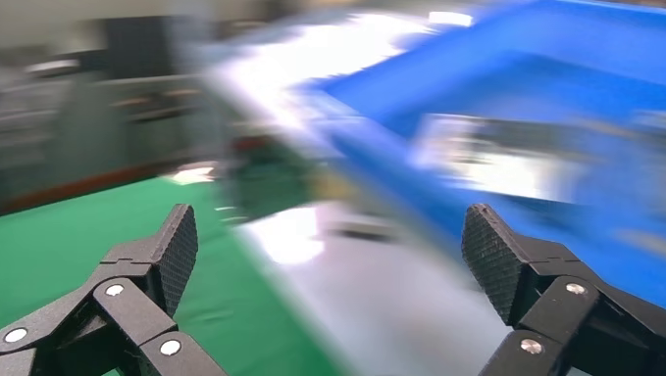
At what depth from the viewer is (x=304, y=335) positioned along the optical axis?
20.16 inches

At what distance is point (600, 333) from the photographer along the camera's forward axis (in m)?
0.095

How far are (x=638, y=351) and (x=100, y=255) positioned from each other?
652mm

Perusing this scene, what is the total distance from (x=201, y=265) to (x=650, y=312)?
1.876ft

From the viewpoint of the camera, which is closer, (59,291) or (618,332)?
(618,332)

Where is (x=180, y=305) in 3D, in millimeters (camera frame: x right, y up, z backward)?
(-195, -151, -535)

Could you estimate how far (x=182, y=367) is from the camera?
75mm

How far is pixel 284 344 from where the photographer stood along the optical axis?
499 mm

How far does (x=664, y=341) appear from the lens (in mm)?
88

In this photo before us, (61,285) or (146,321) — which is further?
(61,285)

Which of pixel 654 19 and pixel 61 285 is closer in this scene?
pixel 654 19

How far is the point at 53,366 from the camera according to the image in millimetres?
84

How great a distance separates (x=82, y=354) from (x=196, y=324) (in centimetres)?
45.7

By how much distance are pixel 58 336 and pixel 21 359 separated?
11 mm

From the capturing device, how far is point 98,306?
9.5 centimetres

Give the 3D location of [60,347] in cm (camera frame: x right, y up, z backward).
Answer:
(-5.7, -3.3, -8.5)

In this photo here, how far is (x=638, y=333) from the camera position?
93 millimetres

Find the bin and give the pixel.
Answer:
[576,101]
